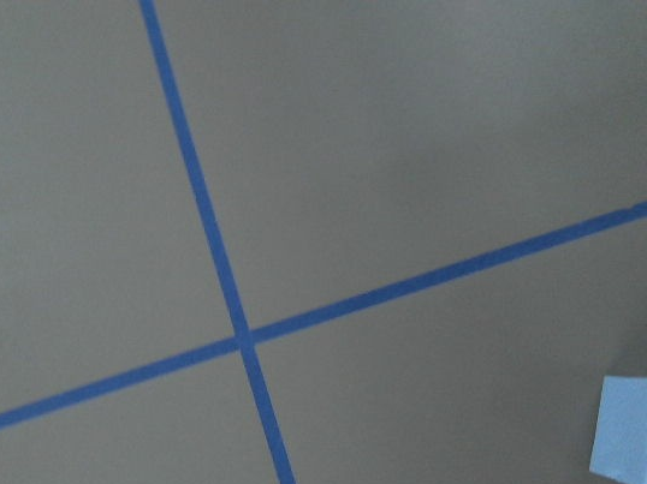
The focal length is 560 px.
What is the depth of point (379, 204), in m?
0.365
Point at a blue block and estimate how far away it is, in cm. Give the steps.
Pixel: (618, 456)
Opposite edges: (618, 377), (618, 480)
Apparent span = 480 - 377 = 103 px
True span: about 6.1 cm
Depth = focal length * true span / apparent span = 560 * 6.1 / 103 = 33.2 cm
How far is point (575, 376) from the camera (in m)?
0.349
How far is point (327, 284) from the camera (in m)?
0.363
